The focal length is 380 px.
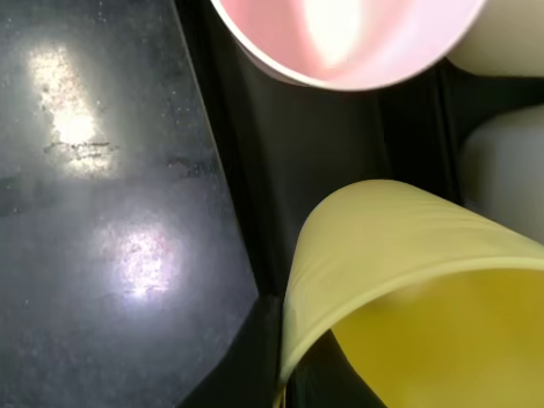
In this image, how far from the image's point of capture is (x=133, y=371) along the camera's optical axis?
0.195 m

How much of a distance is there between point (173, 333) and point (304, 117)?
0.419 ft

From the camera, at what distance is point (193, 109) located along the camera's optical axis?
17.7 centimetres

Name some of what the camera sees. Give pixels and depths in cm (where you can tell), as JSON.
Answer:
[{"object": "pink cup", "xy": [348, 35]}, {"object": "yellow cup", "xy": [447, 307], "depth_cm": 12.2}]

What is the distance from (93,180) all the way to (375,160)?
0.134 metres

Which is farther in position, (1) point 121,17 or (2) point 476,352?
(1) point 121,17

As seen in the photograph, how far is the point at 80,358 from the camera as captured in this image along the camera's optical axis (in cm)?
19.0

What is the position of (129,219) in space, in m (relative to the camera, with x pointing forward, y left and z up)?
(0.182, 0.070, -0.008)

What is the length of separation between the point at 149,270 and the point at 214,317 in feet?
0.136

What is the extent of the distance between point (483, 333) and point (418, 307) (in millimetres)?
22

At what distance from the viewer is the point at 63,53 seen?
16.5 centimetres

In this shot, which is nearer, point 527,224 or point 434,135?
point 527,224

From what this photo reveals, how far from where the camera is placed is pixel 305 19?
162mm

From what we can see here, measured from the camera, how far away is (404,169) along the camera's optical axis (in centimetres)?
17.6

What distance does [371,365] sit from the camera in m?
0.121

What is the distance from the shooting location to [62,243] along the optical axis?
0.179 metres

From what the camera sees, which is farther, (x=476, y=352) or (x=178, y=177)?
(x=178, y=177)

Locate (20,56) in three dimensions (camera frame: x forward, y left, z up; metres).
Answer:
(0.162, 0.111, 0.066)
